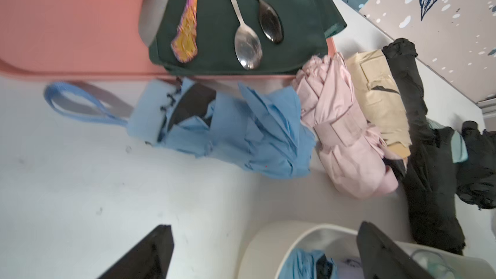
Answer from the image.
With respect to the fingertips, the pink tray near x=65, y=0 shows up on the left side of the frame.
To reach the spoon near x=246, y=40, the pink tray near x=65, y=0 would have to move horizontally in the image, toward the right.
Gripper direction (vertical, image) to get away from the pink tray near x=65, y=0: down.
